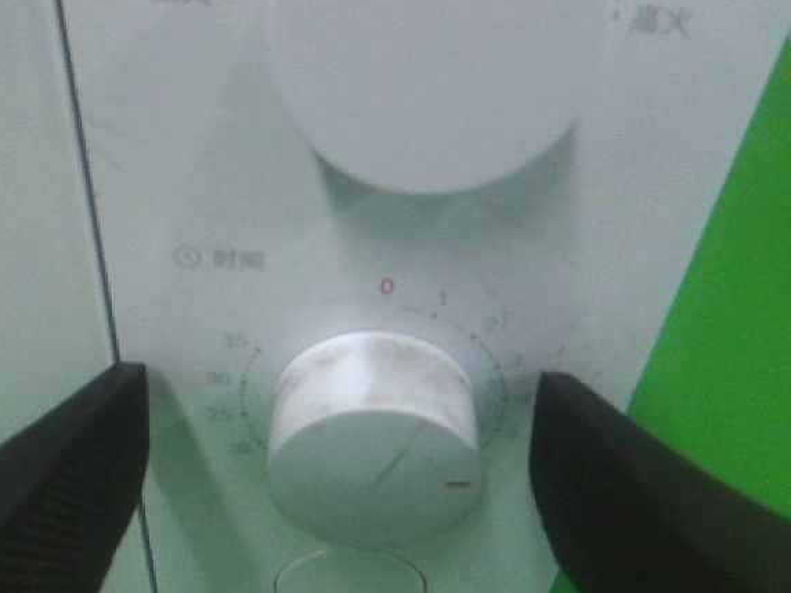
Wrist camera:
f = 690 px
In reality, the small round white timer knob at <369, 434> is 0.03 m wide.
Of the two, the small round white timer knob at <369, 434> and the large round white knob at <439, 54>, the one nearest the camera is the large round white knob.
